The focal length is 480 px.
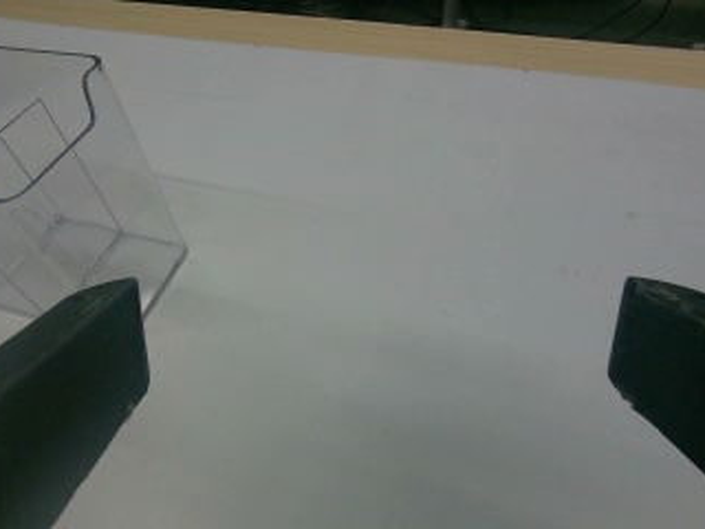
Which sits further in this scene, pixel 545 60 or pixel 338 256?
pixel 545 60

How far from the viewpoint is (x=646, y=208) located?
24.0 cm

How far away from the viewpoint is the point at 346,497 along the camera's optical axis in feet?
0.542

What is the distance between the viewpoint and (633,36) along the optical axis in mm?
1486

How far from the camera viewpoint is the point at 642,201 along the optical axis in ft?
0.796

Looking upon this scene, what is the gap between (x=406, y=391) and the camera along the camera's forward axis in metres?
0.188

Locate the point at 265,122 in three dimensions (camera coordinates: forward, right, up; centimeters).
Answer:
(30.4, -5.6, 9.1)

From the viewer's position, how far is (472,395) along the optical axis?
18.6cm

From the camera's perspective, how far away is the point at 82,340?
2.65 inches

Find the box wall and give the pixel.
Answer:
(7, 186)

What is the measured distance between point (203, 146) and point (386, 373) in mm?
185

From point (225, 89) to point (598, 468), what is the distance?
307 millimetres

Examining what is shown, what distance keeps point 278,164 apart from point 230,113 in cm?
6.6

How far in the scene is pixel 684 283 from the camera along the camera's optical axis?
0.695 ft

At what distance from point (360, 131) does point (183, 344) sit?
16.4 cm

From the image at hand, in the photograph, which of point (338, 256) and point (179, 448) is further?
point (338, 256)

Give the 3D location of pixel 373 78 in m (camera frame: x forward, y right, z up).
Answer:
(0.327, 0.014, 0.127)

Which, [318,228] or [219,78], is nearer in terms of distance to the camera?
[318,228]
